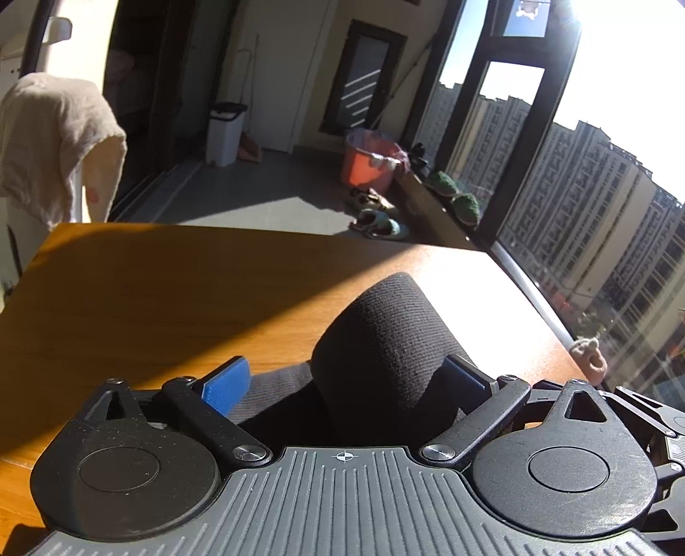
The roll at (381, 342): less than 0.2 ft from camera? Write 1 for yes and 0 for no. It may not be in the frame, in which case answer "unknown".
0
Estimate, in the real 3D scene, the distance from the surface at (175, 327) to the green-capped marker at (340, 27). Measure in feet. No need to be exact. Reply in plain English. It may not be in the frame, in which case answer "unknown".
unknown
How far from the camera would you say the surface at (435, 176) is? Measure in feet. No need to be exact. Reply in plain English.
The z-distance from the camera to the surface at (435, 176) is 6 ft.
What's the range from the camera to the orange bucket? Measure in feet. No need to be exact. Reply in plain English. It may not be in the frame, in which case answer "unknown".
The orange bucket has a depth from the camera of 6 ft.
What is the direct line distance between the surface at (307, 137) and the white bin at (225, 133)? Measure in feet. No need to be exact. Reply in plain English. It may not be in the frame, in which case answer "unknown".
The direct distance between the surface at (307, 137) and the white bin at (225, 133) works out to 3 ft.
